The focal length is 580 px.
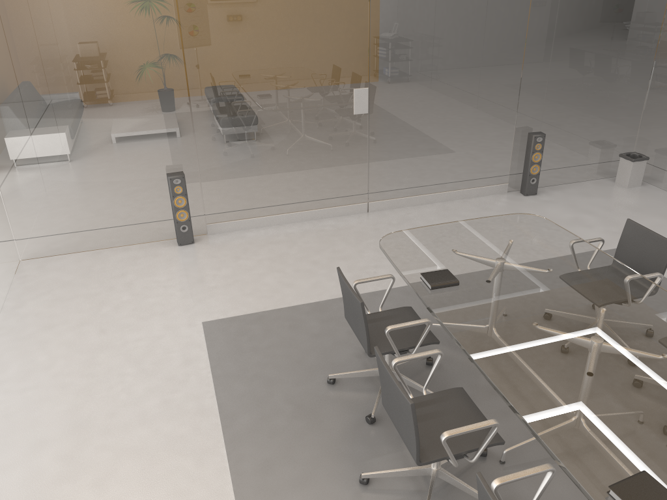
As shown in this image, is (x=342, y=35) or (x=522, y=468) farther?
(x=342, y=35)

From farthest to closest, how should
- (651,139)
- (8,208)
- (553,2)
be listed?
(651,139), (553,2), (8,208)

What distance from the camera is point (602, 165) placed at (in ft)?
22.7

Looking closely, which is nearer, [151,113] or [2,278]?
[2,278]

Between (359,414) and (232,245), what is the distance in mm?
2588

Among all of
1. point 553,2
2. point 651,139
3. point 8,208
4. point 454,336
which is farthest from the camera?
point 651,139

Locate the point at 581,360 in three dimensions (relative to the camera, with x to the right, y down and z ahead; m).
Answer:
(1.19, 0.53, 2.77)

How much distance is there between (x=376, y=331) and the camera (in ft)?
11.5

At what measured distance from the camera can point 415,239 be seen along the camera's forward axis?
156 inches

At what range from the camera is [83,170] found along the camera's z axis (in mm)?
5192

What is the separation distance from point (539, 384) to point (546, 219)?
1924 millimetres

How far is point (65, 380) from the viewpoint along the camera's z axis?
382 centimetres

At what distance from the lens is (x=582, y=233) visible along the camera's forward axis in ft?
18.6

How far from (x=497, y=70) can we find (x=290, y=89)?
7.18ft

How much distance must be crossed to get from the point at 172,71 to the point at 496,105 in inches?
131

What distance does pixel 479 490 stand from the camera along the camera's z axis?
209 centimetres

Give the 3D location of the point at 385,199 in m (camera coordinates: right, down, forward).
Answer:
(0.56, -0.54, 6.23)

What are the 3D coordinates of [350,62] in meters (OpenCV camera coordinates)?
(0.16, -1.78, 5.48)

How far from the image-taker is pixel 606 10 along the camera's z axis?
19.8 ft

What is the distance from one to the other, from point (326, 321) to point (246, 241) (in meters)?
1.62

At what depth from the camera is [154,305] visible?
463 cm

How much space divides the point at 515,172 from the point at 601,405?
4.49 m

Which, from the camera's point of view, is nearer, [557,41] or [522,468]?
[522,468]
